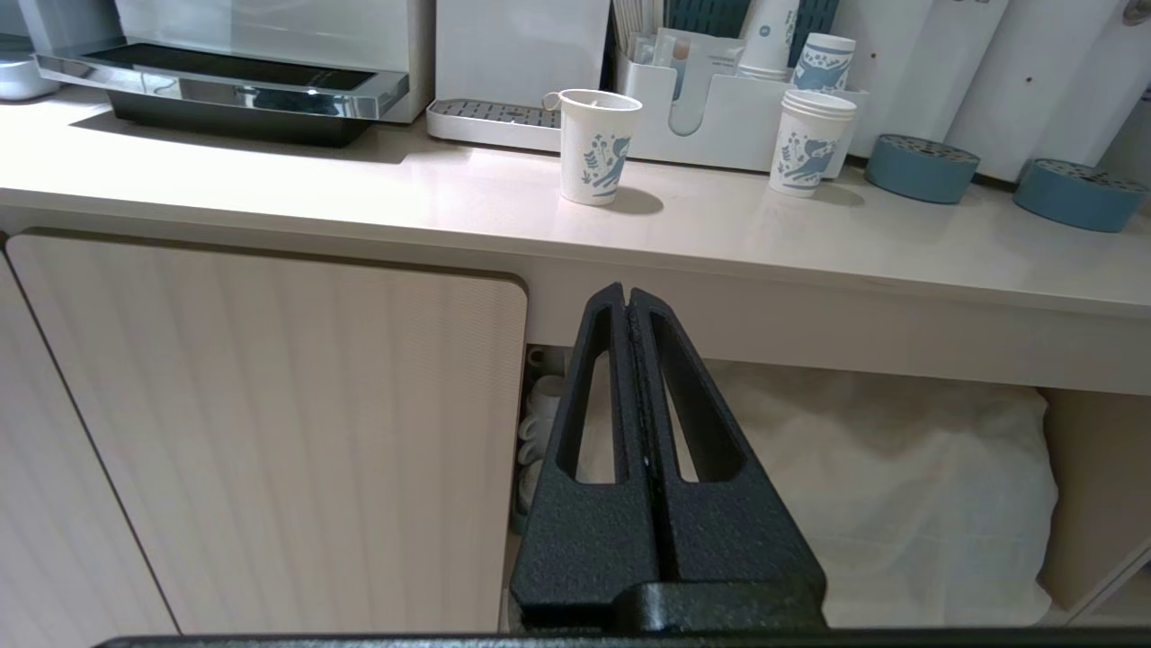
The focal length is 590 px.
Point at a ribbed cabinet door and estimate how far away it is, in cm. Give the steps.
Pixel: (269, 431)
Endpoints: (89, 430), (510, 468)
Apparent span = √((510 − 89)² + (468 − 430)²) = 423 px
Real span ≈ 40.4 cm
Depth = focal length × real span ÷ apparent span = 590 × 40.4 ÷ 423 = 56.3 cm
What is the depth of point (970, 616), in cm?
79.8
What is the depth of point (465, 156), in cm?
62.3
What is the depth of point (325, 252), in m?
0.475
